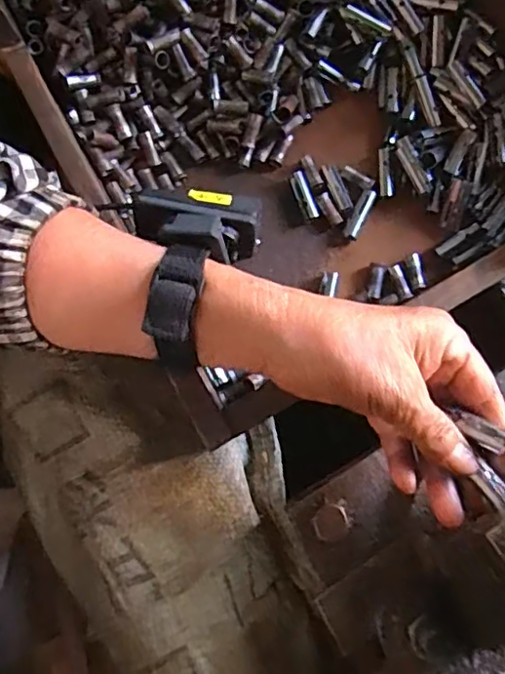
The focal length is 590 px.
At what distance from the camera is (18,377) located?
41.8cm

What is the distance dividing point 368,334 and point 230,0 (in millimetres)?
263

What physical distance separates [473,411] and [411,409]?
42 mm

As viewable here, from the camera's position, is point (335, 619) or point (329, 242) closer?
point (335, 619)

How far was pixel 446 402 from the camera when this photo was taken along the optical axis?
0.319 m

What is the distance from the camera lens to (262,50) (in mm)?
396

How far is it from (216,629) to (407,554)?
12.0 cm

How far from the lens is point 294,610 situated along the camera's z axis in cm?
39.5

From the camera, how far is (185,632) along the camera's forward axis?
37.9 centimetres

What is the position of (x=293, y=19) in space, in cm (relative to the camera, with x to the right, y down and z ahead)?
(3.1, -23.3, 39.8)

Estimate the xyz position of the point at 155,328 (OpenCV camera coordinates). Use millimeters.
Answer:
(-46, -7, 292)

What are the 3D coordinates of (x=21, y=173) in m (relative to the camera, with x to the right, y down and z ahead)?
(-0.118, -0.085, 0.297)

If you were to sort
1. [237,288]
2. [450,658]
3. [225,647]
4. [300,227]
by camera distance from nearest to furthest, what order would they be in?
[237,288] < [450,658] < [225,647] < [300,227]

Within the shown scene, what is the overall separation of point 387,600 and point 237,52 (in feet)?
1.145

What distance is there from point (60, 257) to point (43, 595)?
0.541m

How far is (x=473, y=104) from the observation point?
0.392 meters

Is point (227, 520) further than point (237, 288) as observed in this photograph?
Yes

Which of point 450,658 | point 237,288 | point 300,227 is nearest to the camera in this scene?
point 237,288

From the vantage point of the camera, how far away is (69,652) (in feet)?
2.470

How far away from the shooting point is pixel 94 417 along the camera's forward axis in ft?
1.347

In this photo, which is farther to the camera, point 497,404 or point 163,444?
point 163,444

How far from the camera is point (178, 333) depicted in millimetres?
292

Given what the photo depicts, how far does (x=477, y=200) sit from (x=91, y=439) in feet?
1.005
